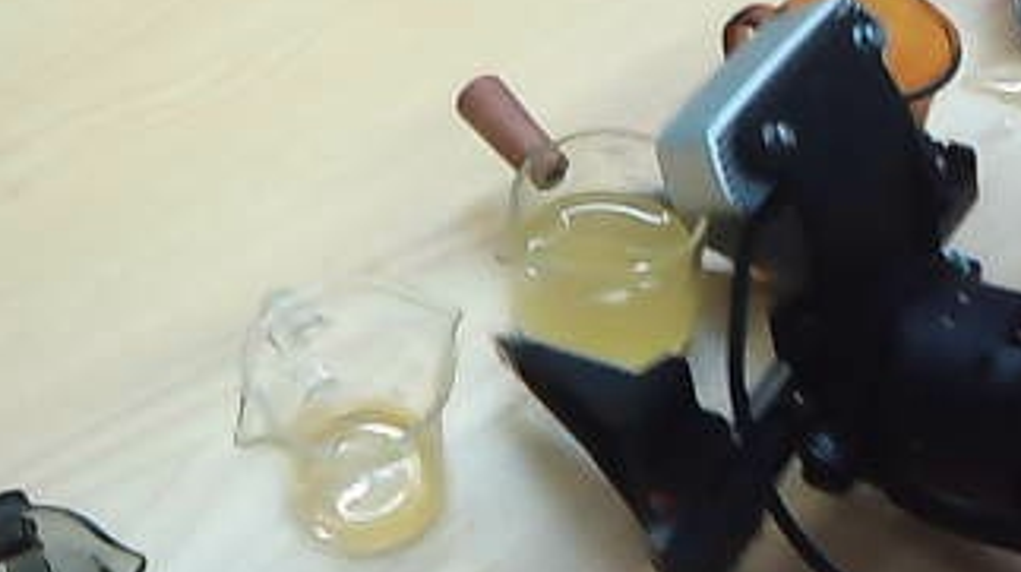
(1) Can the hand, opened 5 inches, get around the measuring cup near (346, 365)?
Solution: yes
